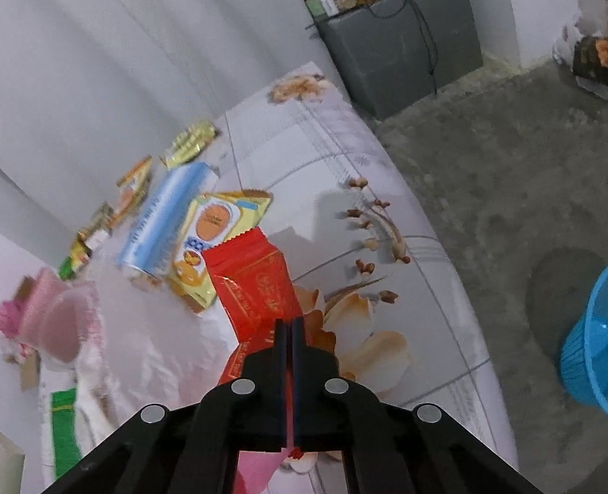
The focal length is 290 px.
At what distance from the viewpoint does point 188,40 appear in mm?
674

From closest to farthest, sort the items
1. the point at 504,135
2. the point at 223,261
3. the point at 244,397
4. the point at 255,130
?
1. the point at 244,397
2. the point at 223,261
3. the point at 255,130
4. the point at 504,135

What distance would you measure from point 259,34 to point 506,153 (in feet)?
2.635

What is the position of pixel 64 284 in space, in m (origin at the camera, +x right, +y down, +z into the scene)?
(-0.250, 0.036, 0.231)

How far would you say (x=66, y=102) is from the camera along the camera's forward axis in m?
0.647

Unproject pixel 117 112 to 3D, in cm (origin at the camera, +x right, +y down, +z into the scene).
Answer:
(-61.2, -45.5, 76.0)

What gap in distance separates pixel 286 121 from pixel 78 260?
1.435 ft

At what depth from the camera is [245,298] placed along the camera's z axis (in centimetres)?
12.2

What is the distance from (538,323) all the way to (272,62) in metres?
1.007

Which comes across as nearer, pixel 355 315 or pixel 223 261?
pixel 223 261

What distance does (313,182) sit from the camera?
224mm

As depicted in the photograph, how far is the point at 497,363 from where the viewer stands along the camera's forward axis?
0.455 m

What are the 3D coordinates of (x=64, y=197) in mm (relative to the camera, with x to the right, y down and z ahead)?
(-943, -208, 869)

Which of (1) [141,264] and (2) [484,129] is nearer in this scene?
(1) [141,264]

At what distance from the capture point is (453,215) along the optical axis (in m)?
0.656

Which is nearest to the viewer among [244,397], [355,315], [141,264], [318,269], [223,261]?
[244,397]

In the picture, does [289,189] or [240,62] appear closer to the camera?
[289,189]

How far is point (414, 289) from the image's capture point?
154 millimetres

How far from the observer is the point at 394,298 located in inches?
6.05

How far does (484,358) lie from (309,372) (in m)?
0.100

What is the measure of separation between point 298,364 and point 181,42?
37.38 inches

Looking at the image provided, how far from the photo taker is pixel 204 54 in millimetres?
724

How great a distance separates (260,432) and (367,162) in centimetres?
20.5
